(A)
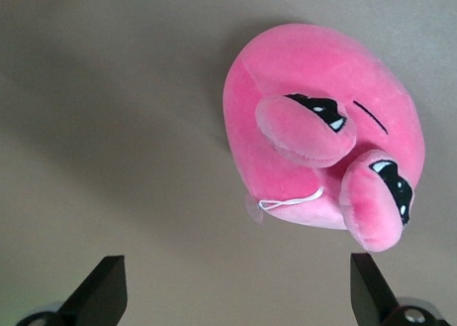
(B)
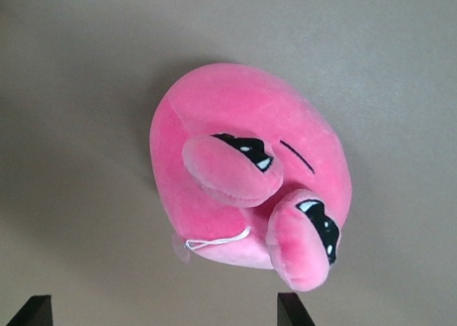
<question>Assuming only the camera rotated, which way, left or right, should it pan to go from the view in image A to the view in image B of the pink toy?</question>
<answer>right</answer>
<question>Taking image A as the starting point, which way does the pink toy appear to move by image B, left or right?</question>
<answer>left</answer>
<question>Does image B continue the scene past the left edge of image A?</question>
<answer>no</answer>
